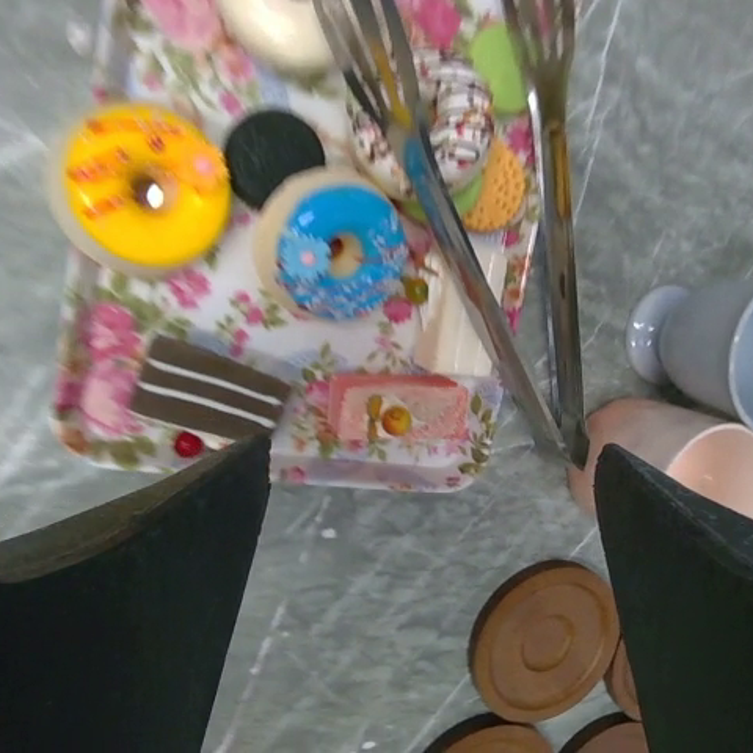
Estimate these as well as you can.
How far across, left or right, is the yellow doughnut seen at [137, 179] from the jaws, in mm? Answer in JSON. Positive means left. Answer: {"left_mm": 121}
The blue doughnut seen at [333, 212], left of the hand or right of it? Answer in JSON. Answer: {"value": "left"}
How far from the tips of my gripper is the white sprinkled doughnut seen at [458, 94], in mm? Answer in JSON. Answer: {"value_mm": 191}
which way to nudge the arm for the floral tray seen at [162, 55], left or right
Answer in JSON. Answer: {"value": "left"}
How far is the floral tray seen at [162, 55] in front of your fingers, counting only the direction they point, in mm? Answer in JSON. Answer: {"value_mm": 195}
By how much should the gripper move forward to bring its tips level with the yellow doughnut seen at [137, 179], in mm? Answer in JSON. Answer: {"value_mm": 130}
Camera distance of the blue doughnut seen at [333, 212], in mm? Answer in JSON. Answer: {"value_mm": 264}
